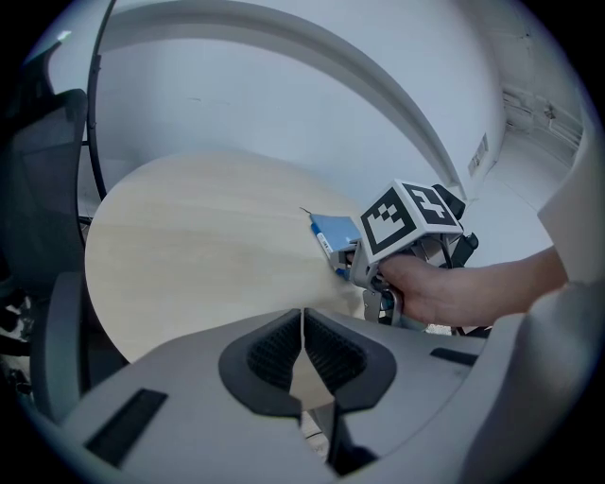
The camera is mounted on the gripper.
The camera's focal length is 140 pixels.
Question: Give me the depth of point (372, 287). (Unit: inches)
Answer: Maybe 5.8 in.

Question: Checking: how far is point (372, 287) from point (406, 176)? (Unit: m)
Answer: The distance is about 1.541 m.

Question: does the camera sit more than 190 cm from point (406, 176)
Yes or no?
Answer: No.

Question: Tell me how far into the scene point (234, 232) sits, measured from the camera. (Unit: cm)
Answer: Point (234, 232) sits about 26.3 cm away.

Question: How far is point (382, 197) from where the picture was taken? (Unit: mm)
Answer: Its depth is about 141 mm.

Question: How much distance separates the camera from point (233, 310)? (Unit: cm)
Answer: I'd say 16.5 cm.

